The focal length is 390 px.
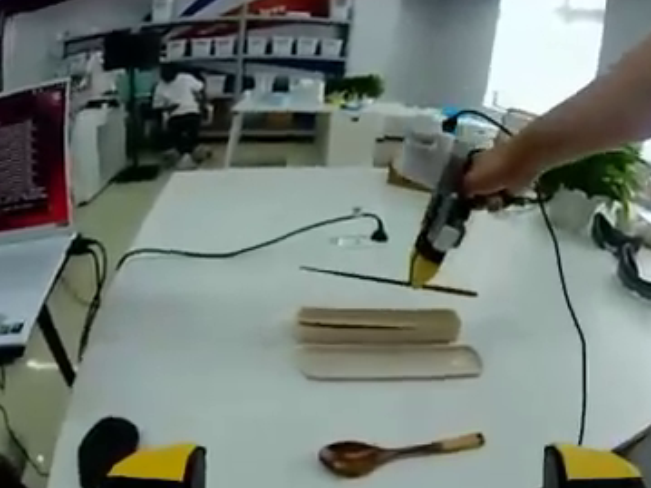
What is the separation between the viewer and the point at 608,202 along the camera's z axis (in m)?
0.899

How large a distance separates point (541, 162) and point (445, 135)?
0.105 metres

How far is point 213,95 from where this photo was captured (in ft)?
17.129

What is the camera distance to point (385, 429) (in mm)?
383

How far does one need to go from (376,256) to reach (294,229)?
20.0 cm

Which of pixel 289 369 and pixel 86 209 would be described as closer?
pixel 289 369

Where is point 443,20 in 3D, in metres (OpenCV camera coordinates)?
(1.794, -3.803, 5.468)

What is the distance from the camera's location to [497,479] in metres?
0.311

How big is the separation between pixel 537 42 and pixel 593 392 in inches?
176.39

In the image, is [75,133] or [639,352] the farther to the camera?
[75,133]

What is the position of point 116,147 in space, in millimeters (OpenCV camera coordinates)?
(-2465, -1137, 3925)

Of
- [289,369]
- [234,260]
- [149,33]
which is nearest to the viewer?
[289,369]

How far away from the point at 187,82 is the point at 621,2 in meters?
4.777

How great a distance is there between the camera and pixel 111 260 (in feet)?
7.454

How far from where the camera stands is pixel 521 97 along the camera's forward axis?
12.721 ft

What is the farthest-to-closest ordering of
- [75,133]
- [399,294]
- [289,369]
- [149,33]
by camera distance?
1. [149,33]
2. [75,133]
3. [399,294]
4. [289,369]

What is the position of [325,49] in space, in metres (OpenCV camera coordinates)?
(-0.102, -2.970, 5.383)

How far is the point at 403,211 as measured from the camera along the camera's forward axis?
3.218 feet

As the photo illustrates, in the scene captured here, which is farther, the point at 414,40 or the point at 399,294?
the point at 414,40

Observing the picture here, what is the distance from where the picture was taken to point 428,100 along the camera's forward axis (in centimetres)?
596.6

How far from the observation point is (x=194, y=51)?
5.106 meters

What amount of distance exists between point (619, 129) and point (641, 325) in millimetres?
517

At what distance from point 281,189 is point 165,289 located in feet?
1.776
